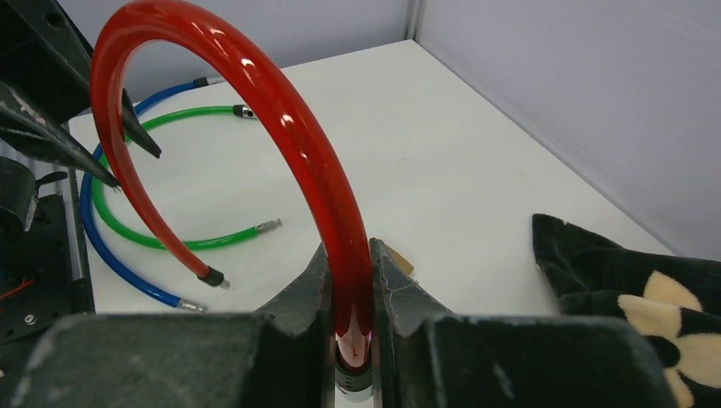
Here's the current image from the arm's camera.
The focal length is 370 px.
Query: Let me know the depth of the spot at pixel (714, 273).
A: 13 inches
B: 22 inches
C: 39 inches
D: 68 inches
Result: A
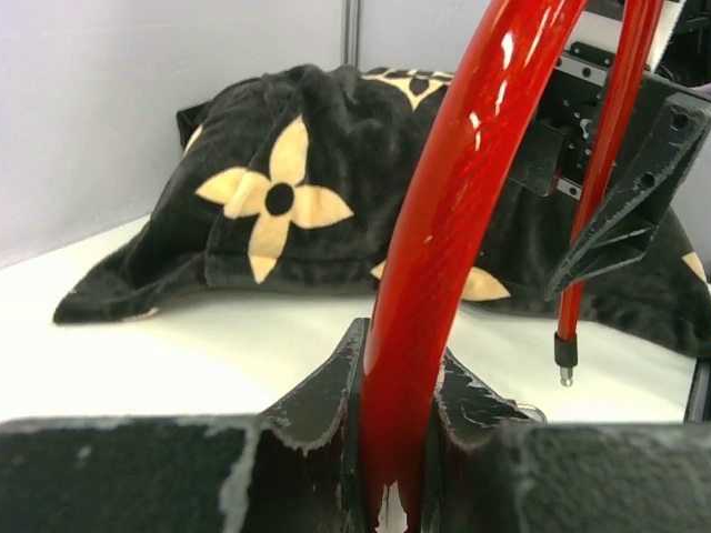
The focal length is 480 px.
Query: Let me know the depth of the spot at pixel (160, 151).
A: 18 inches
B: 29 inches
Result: B
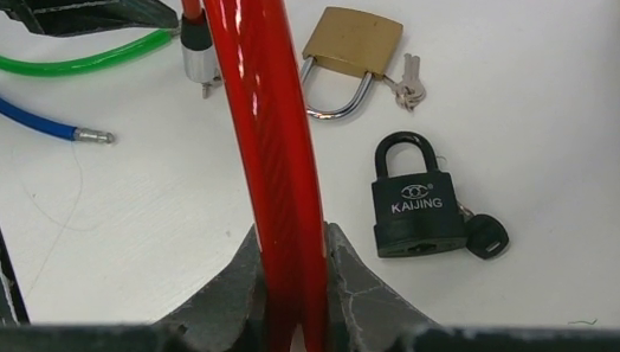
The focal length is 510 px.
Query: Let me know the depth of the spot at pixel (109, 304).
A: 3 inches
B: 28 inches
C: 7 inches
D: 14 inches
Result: D
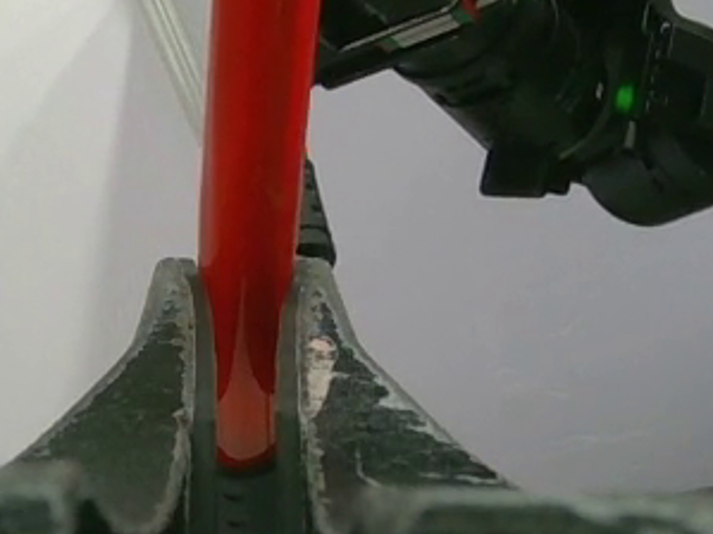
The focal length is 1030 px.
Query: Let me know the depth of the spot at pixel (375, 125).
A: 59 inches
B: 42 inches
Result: B
